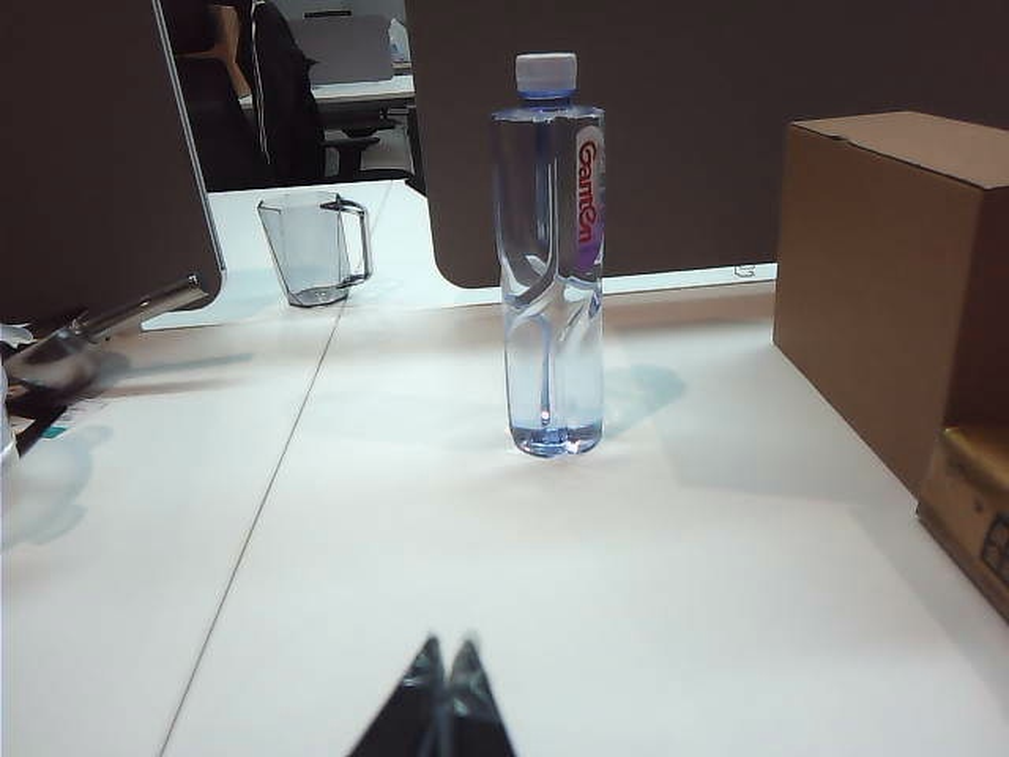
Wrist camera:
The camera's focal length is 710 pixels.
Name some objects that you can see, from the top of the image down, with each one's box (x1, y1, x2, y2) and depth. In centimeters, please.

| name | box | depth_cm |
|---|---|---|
| black office chair | [238, 0, 413, 186] | 276.5 |
| clear plastic water bottle | [492, 54, 605, 457] | 37.3 |
| brown cardboard box | [774, 112, 1009, 494] | 39.7 |
| clear measuring cup | [257, 191, 372, 308] | 70.8 |
| brown cardboard box | [918, 426, 1009, 620] | 33.8 |

